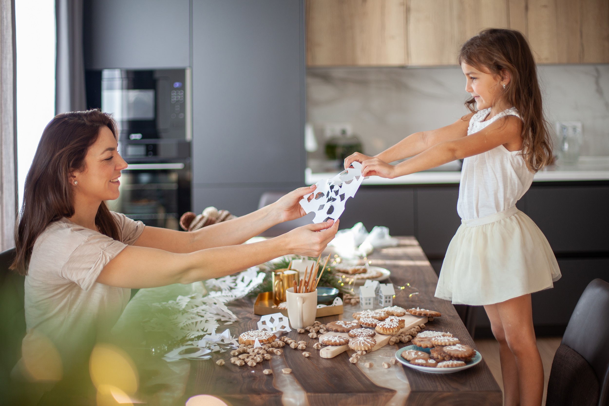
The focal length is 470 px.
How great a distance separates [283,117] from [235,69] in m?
0.47

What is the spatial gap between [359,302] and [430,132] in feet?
2.19

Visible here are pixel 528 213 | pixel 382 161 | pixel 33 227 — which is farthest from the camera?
pixel 528 213

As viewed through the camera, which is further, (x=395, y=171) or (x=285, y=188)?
(x=285, y=188)

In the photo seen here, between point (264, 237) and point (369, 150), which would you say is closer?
point (264, 237)

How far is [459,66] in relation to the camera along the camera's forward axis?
368cm

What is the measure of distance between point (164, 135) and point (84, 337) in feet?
7.68

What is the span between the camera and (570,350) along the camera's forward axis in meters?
1.14

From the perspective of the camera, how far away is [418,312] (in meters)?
1.12

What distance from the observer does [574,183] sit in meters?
3.14

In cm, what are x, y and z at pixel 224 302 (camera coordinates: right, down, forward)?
(-22, 27, 130)

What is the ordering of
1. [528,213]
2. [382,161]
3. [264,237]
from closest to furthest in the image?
[382,161] → [264,237] → [528,213]

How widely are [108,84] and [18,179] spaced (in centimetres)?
107

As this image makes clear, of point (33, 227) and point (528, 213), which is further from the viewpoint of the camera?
point (528, 213)

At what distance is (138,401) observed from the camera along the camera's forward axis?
79 centimetres

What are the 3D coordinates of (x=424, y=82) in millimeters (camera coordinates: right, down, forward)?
(982, -990, 3881)

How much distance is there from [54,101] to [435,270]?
9.07 feet

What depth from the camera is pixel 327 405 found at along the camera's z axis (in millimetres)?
778

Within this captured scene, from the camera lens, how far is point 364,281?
1510mm

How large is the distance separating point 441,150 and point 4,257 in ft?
3.77

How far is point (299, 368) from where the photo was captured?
0.89m

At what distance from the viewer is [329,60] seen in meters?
3.52

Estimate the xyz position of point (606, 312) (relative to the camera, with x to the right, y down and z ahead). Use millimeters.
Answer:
(660, 239, 1036)
